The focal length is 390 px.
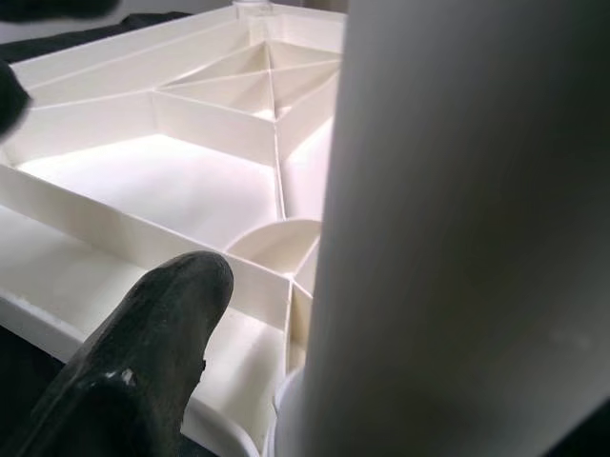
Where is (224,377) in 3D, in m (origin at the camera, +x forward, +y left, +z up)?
(0.132, 0.028, -0.053)

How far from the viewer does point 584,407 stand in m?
0.063

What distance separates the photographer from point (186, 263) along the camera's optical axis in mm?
87

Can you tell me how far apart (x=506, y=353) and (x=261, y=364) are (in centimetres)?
9.6

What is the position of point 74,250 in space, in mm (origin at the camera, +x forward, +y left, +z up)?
(181, 109, -13)

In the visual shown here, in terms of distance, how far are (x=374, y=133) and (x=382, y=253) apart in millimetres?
22

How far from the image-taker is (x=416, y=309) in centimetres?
6.5

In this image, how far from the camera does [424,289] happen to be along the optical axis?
0.208ft

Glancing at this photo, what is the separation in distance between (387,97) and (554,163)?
0.028 metres

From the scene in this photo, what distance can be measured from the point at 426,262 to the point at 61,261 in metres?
0.173

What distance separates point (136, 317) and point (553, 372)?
0.227ft

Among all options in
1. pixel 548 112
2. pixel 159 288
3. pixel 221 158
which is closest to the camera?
pixel 548 112

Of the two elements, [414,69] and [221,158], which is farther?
[221,158]

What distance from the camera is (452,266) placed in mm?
59

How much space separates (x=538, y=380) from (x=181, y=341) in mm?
61

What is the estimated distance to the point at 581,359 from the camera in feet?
0.202

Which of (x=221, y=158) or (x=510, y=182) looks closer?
(x=510, y=182)

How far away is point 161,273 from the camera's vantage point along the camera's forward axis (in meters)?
0.086

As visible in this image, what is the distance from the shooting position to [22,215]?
196 mm

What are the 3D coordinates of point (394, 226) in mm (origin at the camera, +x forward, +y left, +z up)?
(64, -15, -1)

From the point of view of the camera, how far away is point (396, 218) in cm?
6.4

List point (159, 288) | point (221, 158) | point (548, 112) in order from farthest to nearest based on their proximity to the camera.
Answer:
point (221, 158)
point (159, 288)
point (548, 112)
